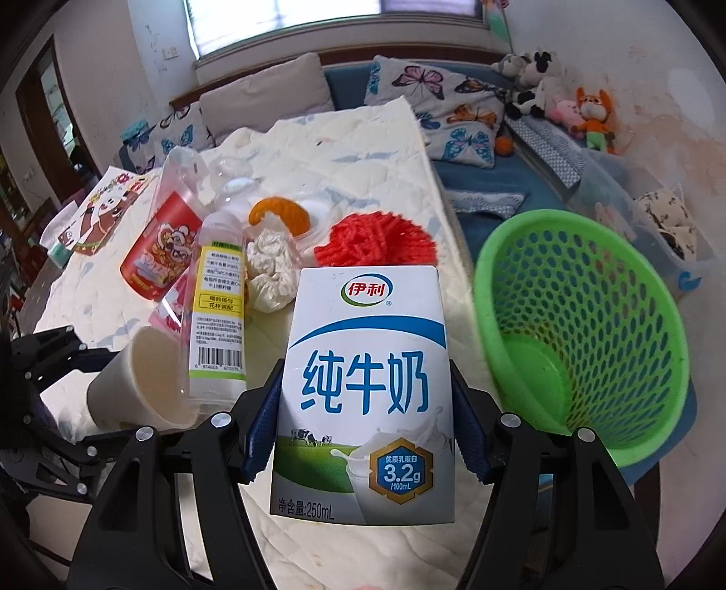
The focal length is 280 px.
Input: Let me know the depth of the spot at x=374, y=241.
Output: Around 187 millimeters.
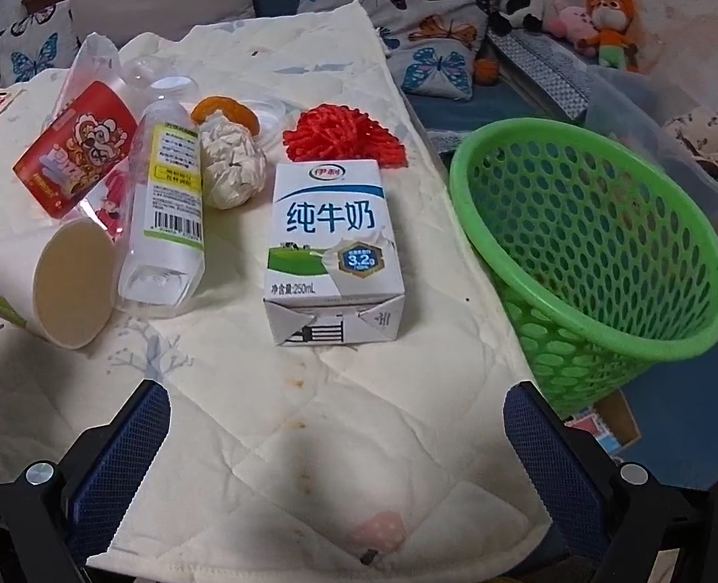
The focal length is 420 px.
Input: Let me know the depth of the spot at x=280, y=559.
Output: Around 149 millimeters.
